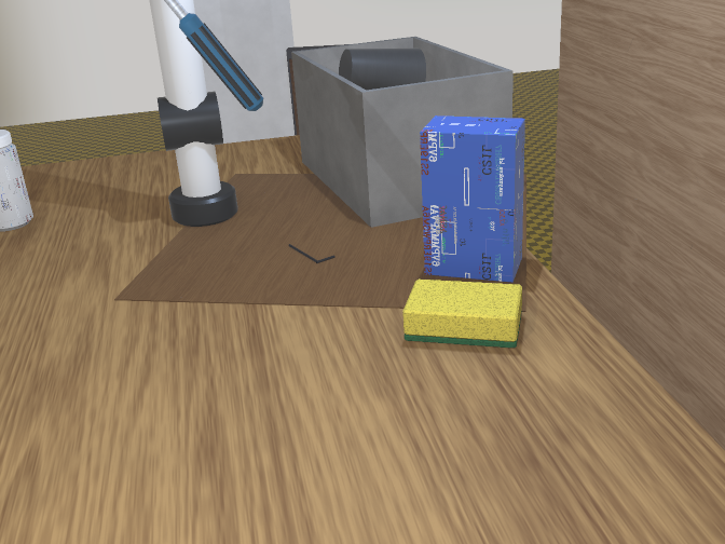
how far away is pixel x=414, y=77 from the camera in this shot
Report lengths in centimetres.
Around 112.5 cm.
Tell me the distance between the cup @ x=383, y=67 and the sponge @ x=463, y=313. Report lengths in centimetres.
It comes to 49.0 cm.
In this image, is the screwdriver @ x=217, y=57 over 91 cm away from the camera?
No.
Where along the depth axis is the sponge @ x=463, y=313, counting from the camera in centimetres?
Roughly 74.3 cm from the viewpoint.
